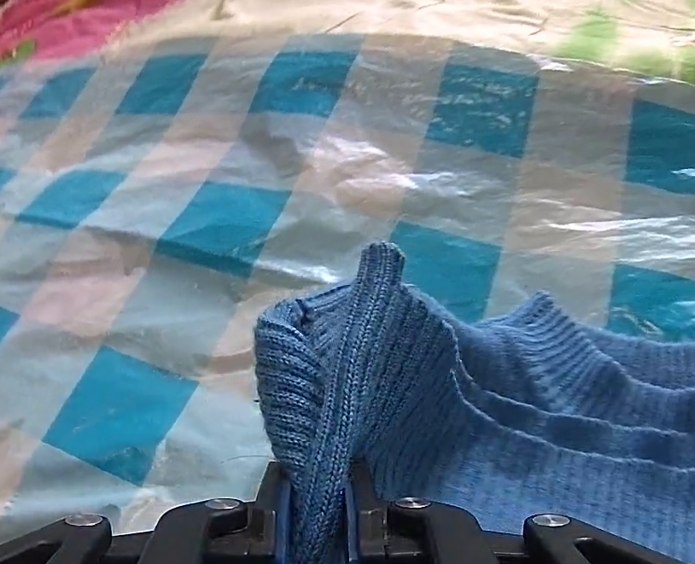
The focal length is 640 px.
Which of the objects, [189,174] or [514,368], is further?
[189,174]

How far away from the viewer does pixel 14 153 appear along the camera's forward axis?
41.9 centimetres

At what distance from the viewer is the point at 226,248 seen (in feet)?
1.019

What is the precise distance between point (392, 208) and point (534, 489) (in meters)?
0.159

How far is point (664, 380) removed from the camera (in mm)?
237

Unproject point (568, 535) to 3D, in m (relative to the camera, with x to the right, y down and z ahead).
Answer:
(0.031, 0.035, 0.080)

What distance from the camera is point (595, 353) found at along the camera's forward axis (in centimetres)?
24.7

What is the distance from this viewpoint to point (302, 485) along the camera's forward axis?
0.124 meters

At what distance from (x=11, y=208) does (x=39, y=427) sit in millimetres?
165

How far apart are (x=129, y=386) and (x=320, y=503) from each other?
0.580 ft

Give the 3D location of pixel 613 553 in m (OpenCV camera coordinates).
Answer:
(0.036, 0.036, 0.075)

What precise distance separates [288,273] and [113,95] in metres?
0.230

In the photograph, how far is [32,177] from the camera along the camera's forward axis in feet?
1.266

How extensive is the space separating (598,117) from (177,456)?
277mm

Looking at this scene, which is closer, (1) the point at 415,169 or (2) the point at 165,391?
(2) the point at 165,391

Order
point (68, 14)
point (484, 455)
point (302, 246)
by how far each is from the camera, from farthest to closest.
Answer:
1. point (68, 14)
2. point (302, 246)
3. point (484, 455)

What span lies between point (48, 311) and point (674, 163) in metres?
0.340

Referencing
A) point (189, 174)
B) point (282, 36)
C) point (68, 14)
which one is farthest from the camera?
point (68, 14)

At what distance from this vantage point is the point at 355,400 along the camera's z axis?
0.137 meters

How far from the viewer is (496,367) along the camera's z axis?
242 mm

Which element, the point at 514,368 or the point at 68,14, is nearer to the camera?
the point at 514,368

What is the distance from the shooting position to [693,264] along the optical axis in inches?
10.72

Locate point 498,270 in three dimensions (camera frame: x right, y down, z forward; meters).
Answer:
(0.071, -0.006, 0.293)
